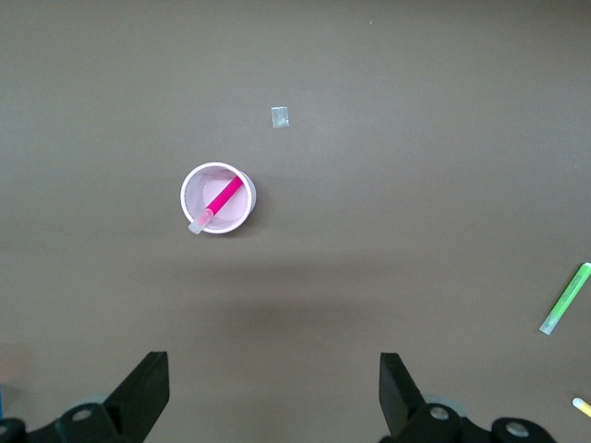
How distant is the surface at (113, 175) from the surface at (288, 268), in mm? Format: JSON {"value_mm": 298}
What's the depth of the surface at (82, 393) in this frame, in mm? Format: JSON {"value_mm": 581}
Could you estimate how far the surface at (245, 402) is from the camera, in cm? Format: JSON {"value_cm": 58.8}
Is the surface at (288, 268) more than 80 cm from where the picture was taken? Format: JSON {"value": false}
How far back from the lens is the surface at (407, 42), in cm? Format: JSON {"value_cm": 51.3}
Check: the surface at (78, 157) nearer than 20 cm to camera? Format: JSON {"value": false}
